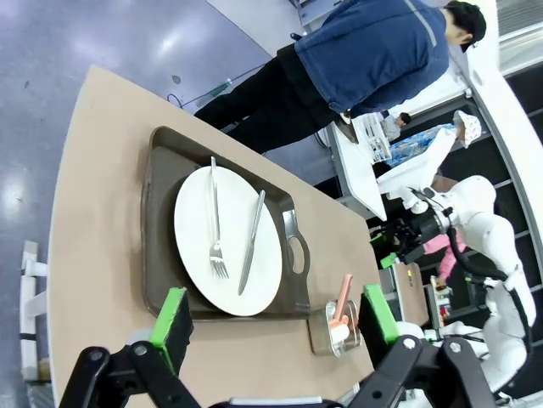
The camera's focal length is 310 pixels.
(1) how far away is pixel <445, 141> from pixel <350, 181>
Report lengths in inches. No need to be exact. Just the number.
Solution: 37
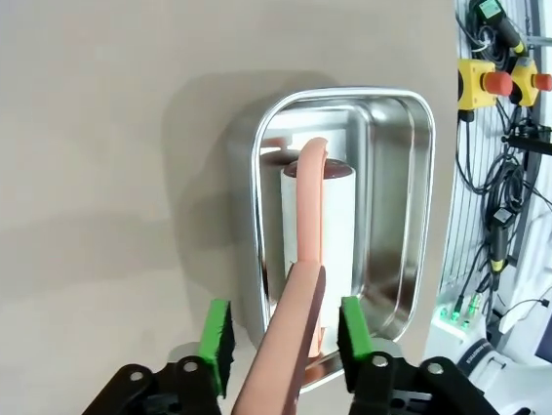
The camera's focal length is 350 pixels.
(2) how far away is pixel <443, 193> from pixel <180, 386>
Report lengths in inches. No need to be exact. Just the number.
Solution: 12
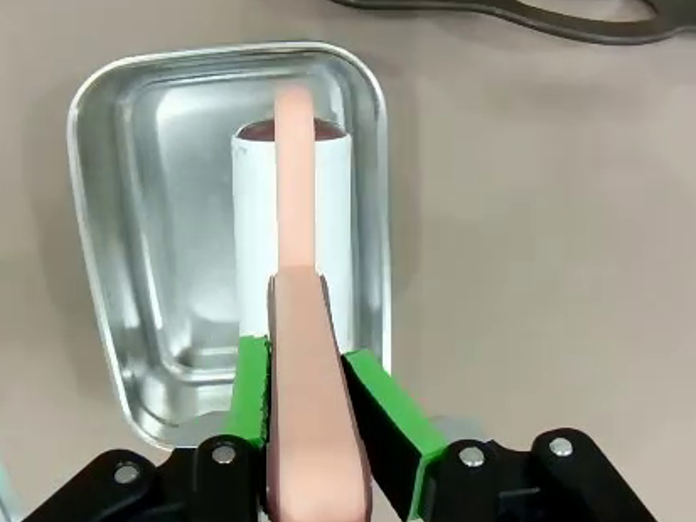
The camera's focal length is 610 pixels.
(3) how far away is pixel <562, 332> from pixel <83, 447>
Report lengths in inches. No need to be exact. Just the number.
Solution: 12
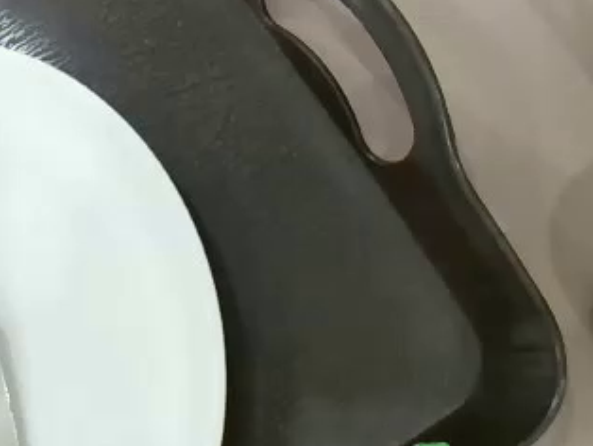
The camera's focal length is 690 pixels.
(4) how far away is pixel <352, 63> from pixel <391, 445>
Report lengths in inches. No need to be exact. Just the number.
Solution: 5
